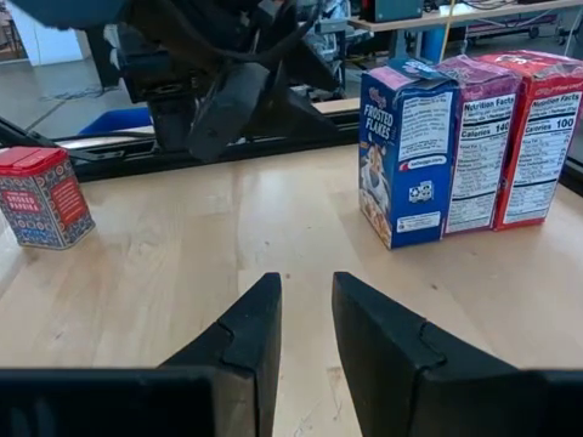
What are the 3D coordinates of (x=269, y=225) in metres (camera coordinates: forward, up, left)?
(0.354, -0.006, 0.021)

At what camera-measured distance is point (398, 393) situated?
2.56 inches

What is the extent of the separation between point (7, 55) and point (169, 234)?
5743 mm

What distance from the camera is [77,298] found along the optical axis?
28.6 centimetres

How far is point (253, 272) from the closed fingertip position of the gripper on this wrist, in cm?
19.3

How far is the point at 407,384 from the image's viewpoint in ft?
0.203

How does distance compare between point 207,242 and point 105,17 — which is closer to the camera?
point 105,17

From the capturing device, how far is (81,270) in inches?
12.38

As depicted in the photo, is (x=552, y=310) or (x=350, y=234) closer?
(x=552, y=310)

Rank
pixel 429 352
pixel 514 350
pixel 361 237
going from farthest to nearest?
pixel 361 237 > pixel 514 350 > pixel 429 352

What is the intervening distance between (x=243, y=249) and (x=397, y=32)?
84.28 inches

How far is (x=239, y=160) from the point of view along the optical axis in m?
0.480

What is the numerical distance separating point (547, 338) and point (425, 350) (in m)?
0.214

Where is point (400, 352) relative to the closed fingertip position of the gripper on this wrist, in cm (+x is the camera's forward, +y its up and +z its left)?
(-4.5, -0.2, -1.4)

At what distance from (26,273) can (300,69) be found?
28.5 cm

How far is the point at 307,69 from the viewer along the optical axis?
1.033ft

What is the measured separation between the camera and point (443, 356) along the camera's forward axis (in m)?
0.062

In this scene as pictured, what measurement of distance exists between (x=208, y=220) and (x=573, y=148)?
261.2 centimetres

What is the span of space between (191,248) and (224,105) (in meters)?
0.159

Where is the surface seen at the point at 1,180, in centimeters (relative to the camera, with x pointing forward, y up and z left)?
(31.4, 3.2, 24.5)

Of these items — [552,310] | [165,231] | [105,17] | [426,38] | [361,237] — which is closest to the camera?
[105,17]

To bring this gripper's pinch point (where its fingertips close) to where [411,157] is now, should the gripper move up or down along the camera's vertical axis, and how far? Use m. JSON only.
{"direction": "up", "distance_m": 0.061}

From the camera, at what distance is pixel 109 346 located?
0.245 metres

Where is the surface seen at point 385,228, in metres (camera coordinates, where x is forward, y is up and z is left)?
(0.307, -0.008, -0.071)

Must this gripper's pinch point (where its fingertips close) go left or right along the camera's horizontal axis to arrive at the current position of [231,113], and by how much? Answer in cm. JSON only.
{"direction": "left", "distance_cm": 3.6}

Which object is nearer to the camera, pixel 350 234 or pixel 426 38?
pixel 350 234

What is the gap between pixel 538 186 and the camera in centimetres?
30.0
